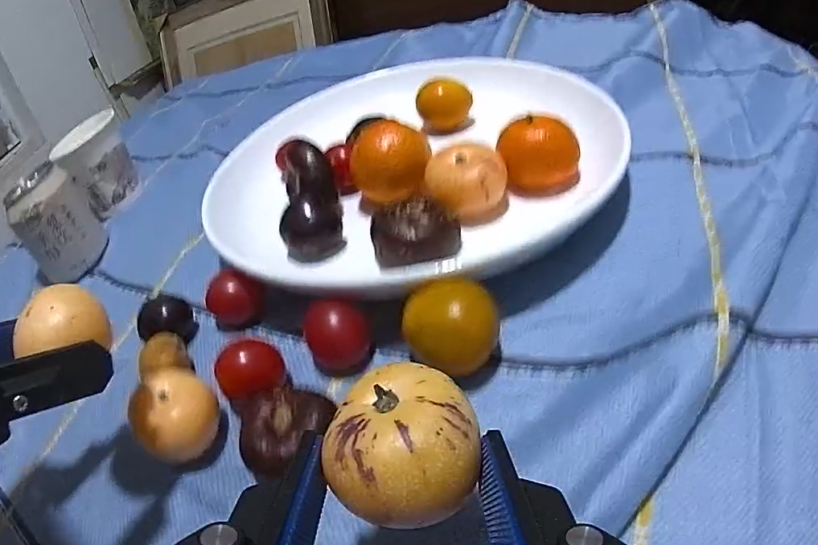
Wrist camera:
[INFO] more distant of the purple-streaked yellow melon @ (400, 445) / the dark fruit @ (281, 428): the dark fruit
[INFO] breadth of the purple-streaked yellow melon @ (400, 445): 3.6 centimetres
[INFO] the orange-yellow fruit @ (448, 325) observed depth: 17.9 centimetres
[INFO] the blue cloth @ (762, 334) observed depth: 17.0 centimetres
